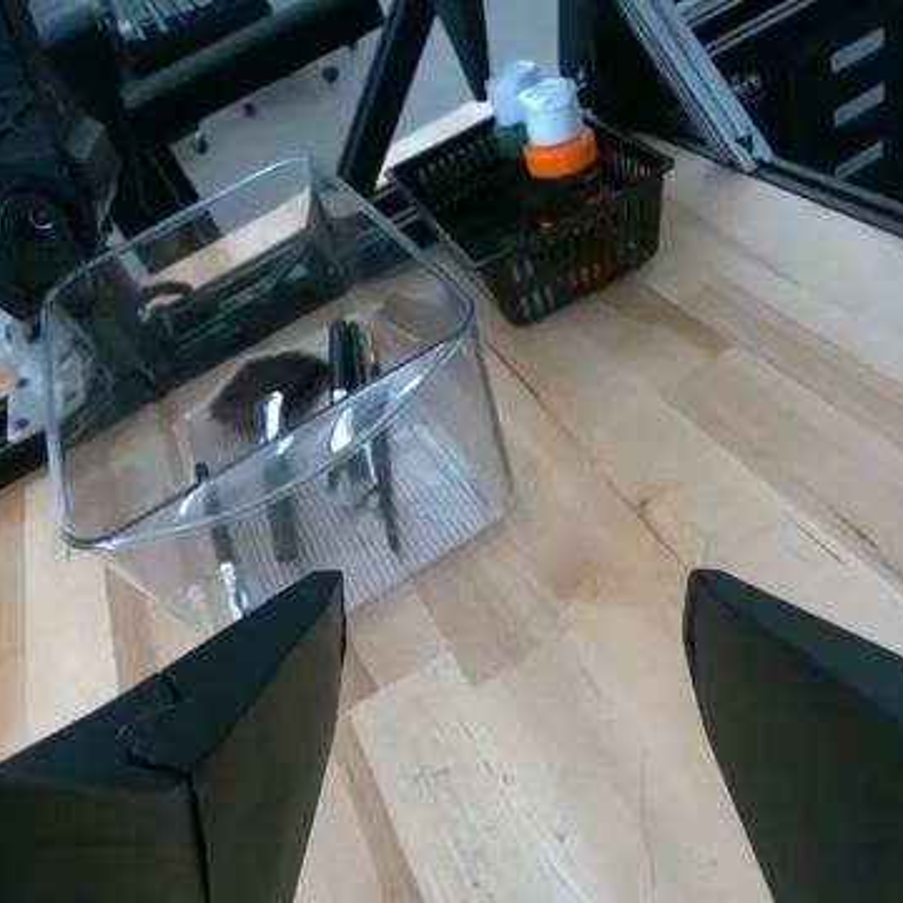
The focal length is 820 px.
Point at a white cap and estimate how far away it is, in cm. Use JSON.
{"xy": [517, 76], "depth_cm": 39.1}
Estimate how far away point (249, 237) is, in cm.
45.7
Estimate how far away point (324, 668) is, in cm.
9.4
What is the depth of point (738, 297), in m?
0.385
